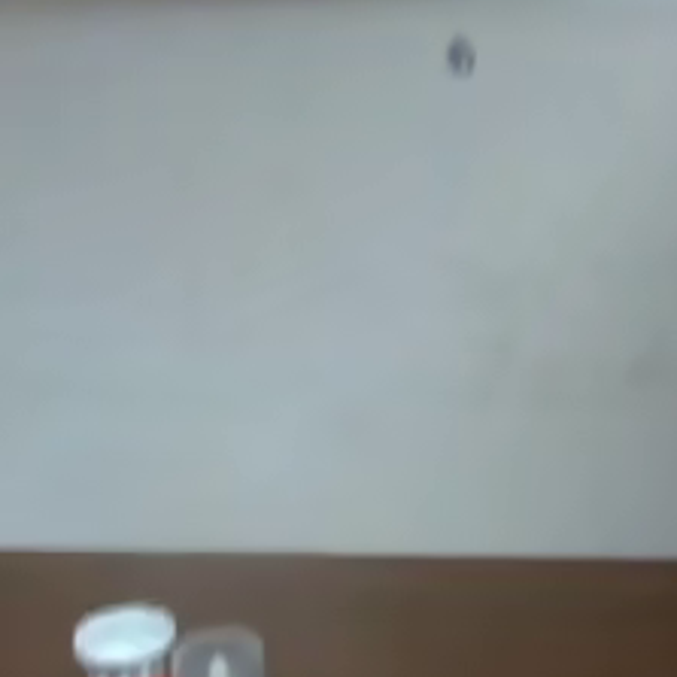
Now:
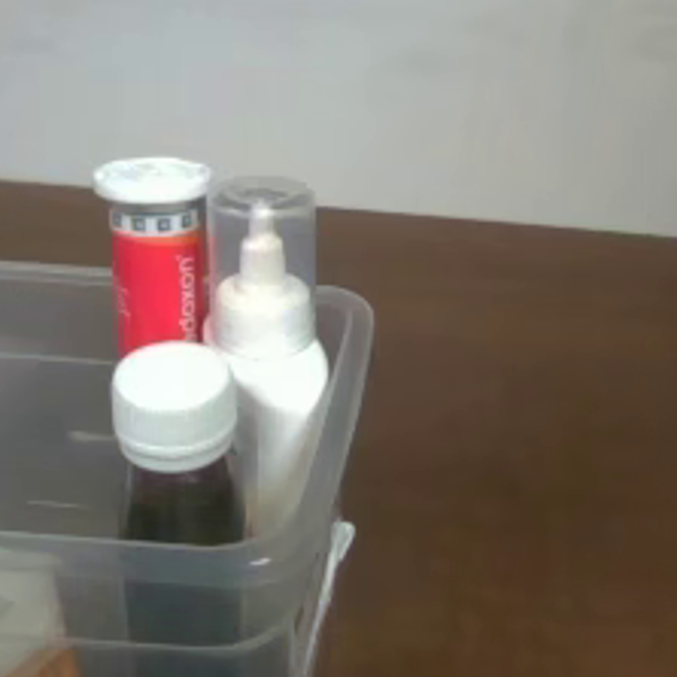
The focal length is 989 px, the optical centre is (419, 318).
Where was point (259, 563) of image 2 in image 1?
out of view
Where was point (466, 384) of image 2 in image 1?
out of view
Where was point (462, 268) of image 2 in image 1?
[405, 612]
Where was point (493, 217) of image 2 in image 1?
[430, 551]
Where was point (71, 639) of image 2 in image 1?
out of view
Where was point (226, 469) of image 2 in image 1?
out of view
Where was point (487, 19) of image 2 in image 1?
[409, 384]
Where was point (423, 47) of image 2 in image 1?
[355, 410]
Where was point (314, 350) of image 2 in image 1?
out of view
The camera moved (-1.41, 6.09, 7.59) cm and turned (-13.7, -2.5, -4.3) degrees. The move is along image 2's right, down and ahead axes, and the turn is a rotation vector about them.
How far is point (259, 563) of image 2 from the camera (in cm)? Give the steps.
Same point in image 1: out of view, so can't triangulate
Depth ≈ 22.3 cm
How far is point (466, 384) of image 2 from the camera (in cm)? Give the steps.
Same point in image 1: out of view, so can't triangulate
Depth ≈ 46.1 cm
